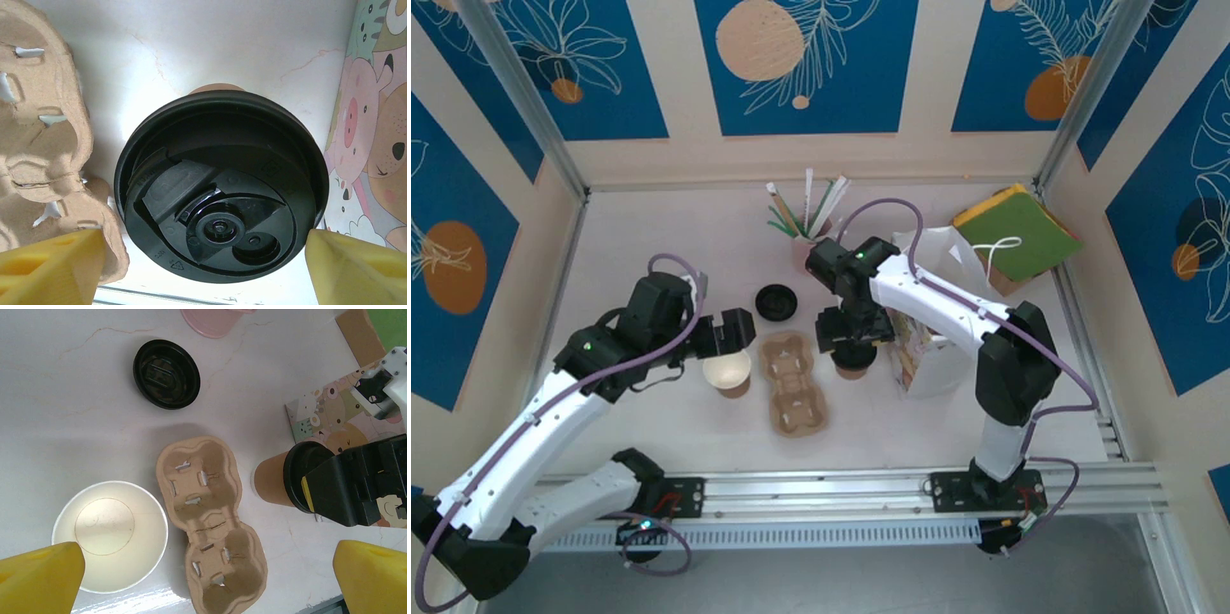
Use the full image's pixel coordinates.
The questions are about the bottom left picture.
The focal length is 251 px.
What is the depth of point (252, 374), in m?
0.404
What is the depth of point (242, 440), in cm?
37.7
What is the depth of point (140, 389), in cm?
29.5
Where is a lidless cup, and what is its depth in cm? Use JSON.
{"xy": [109, 537], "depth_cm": 27.2}
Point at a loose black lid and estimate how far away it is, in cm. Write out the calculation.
Position in the image: (166, 373)
Opposite edges: (140, 348), (193, 401)
Apparent size = √((193 - 140)² + (401 - 348)²) = 75 px
Real size ≈ 8.9 cm
Distance = focal length × real size / apparent size = 251 × 8.9 / 75 = 29.8 cm
